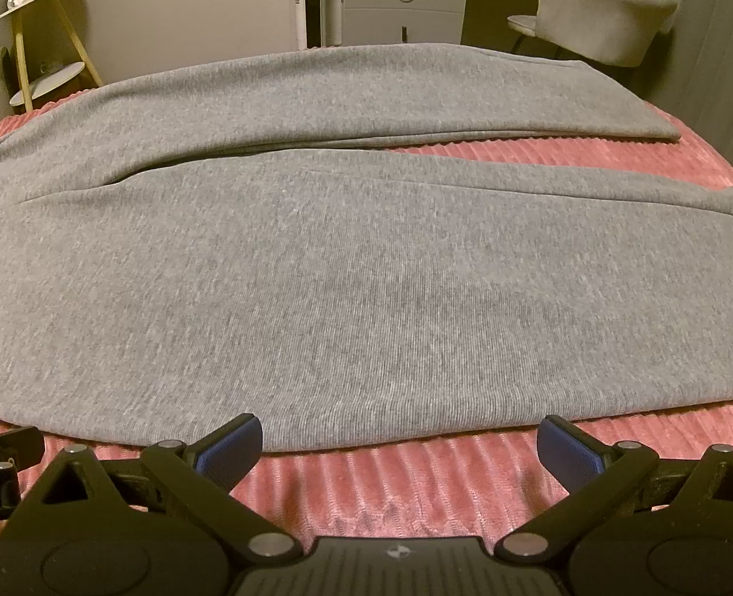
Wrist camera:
At which pixel can you see the grey cabinet, and how far away, in cm? Write "None" for anything that's not in the picture. <404, 6>, 114.3 centimeters
How far is the spot at <389, 510> from where the picture was taken? [cm] Leave out the unit. 13.5
